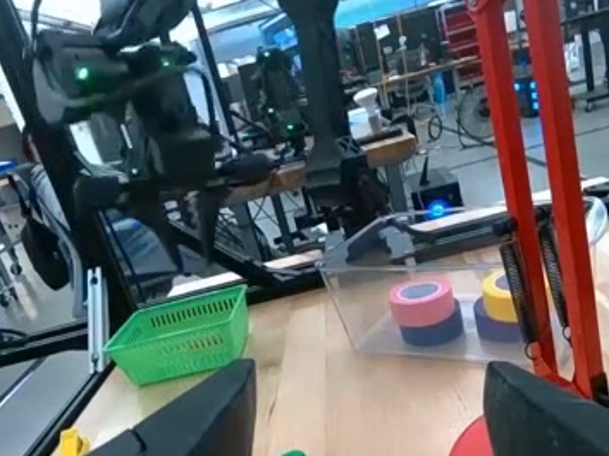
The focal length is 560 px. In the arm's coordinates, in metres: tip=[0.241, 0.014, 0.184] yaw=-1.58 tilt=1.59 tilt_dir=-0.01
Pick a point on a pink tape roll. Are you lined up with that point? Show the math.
Pink tape roll: at (422, 300)
Where the gripper would land if lowered vertically: below the picture
Error right in the picture ≈ 0.039 m
Error up in the picture ≈ 0.351 m
Picture right, in the arm's axes = (cos(yaw), sin(yaw)) = (cos(-1.58), sin(-1.58)) = (-0.009, -1.000)
Picture up, in the arm's axes = (-sin(yaw), cos(yaw)) = (1.000, -0.009)
Move = error right * picture right + error up * picture up = 0.039 * (-0.009, -1.000) + 0.351 * (1.000, -0.009) = (0.351, -0.042) m
Target = tip + move = (0.241, 0.014) + (0.351, -0.042) = (0.592, -0.028) m
Distance to move = sqrt(0.351^2 + (-0.042)^2) = 0.354 m
Lined up (within 0.02 m)? 0.354 >= 0.02, so no
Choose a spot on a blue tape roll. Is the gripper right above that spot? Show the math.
Blue tape roll: at (422, 336)
Where the gripper would land if lowered vertically: below the picture
Error right in the picture ≈ 0.033 m
Error up in the picture ≈ 0.366 m
Picture right, in the arm's axes = (cos(yaw), sin(yaw)) = (cos(-1.58), sin(-1.58)) = (-0.009, -1.000)
Picture up, in the arm's axes = (-sin(yaw), cos(yaw)) = (1.000, -0.009)
Move = error right * picture right + error up * picture up = 0.033 * (-0.009, -1.000) + 0.366 * (1.000, -0.009) = (0.366, -0.036) m
Target = tip + move = (0.241, 0.014) + (0.366, -0.036) = (0.607, -0.022) m
Distance to move = sqrt(0.366^2 + (-0.036)^2) = 0.368 m
Lined up (within 0.02 m)? 0.368 >= 0.02, so no
